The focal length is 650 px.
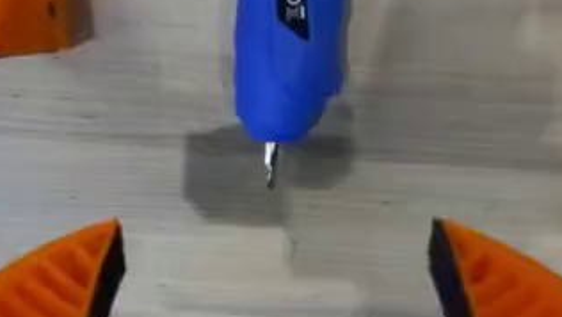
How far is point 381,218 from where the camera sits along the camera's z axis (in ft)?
1.095

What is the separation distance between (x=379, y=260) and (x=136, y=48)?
0.535 ft

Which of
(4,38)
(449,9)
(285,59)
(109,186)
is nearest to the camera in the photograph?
(4,38)

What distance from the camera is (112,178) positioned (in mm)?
335

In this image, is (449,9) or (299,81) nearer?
(299,81)

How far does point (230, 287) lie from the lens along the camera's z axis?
1.134 ft

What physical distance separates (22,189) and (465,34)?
0.235 meters

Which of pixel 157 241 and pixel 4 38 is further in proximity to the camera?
pixel 157 241

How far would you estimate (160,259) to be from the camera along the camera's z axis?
0.344m

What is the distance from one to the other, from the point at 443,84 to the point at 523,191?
0.224 ft

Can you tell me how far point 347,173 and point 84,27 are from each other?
0.147 m

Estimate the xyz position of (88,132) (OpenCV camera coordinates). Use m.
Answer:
(-0.098, -0.013, 0.331)

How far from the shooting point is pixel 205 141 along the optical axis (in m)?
0.329

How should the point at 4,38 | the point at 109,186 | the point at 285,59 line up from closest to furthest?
the point at 4,38
the point at 285,59
the point at 109,186

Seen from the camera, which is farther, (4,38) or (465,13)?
(465,13)

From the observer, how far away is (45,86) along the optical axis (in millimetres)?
327

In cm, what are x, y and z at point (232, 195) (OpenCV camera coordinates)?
(-2.5, 1.9, 33.5)

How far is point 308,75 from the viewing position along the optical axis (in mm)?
279

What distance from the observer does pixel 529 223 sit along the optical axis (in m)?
0.331

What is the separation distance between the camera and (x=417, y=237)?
335mm

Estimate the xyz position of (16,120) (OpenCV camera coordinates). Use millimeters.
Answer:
(-134, -19, 331)

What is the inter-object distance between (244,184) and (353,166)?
56 mm

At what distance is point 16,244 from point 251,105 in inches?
6.23
